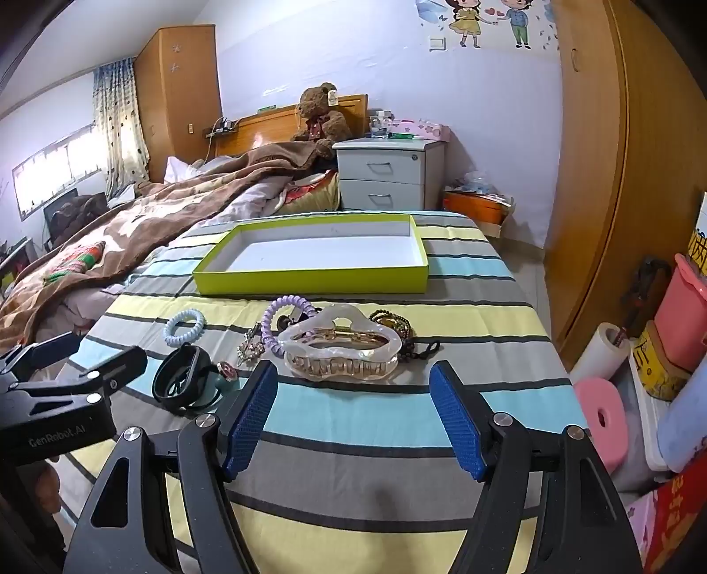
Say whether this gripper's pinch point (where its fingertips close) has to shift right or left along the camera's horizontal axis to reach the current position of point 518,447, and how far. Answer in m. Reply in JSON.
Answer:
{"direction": "right", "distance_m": 0.046}

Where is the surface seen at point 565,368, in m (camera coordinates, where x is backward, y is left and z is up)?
(-0.665, -0.702, -0.234)

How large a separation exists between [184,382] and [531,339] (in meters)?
0.319

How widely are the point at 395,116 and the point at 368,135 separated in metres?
0.250

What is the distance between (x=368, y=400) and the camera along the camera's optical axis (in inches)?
7.39

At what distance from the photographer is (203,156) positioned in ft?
6.042

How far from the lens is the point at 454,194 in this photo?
115.0 centimetres

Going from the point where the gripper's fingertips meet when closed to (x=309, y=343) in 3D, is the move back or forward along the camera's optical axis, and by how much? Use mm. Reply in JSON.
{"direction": "forward", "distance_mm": 69}

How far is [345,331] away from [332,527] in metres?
0.142

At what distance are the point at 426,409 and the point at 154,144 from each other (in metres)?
2.814

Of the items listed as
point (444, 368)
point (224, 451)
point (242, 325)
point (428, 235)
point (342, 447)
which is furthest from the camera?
point (428, 235)

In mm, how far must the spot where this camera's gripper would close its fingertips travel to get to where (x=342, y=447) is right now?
69

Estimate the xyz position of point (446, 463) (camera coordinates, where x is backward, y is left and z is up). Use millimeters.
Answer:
(-141, -60, -106)

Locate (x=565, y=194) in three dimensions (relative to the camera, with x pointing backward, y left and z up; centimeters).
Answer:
(-82.3, -90.1, 42.9)

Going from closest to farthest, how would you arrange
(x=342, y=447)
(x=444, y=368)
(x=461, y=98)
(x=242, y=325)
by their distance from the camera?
(x=444, y=368)
(x=342, y=447)
(x=242, y=325)
(x=461, y=98)

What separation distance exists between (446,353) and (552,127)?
1418 mm

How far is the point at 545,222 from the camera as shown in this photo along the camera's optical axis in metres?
1.155

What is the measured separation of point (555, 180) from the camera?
100.5 centimetres

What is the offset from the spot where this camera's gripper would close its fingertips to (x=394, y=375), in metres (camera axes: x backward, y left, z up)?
(-0.075, -0.032, -0.025)

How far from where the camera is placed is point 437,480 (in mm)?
133

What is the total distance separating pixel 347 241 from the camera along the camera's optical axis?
0.391 m

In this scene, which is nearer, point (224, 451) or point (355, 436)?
point (224, 451)

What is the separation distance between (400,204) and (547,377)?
100.2 centimetres

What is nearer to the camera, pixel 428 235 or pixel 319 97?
pixel 428 235

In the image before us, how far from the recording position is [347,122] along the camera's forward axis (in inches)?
50.26

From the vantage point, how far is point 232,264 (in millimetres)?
363

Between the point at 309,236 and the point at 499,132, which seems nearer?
the point at 309,236
